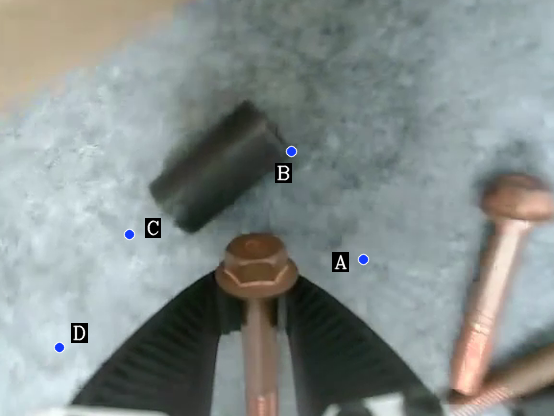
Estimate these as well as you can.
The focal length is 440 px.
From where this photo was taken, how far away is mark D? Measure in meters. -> The camera is 0.145 m from mark D.
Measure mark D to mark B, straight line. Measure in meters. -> Roughly 0.104 m.
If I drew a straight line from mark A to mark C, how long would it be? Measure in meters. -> About 0.066 m, straight-line.
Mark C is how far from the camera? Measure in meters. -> 0.123 m, roughly.
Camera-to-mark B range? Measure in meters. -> 0.107 m.
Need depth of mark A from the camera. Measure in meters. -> The depth is 0.120 m.
